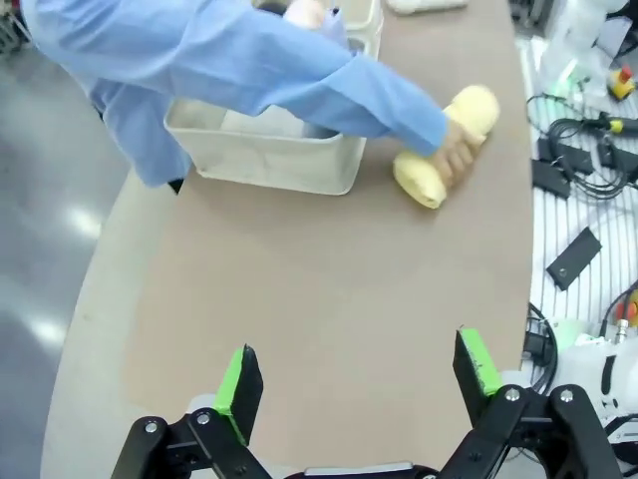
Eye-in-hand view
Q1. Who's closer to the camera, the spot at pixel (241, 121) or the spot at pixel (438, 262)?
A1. spot at pixel (438, 262)

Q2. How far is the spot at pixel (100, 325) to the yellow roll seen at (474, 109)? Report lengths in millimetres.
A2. 1694

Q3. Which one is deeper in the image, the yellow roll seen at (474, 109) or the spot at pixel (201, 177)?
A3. spot at pixel (201, 177)

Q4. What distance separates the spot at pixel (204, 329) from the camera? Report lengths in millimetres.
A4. 514

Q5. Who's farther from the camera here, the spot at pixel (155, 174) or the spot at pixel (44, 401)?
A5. spot at pixel (44, 401)

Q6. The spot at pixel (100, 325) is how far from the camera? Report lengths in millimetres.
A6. 1458

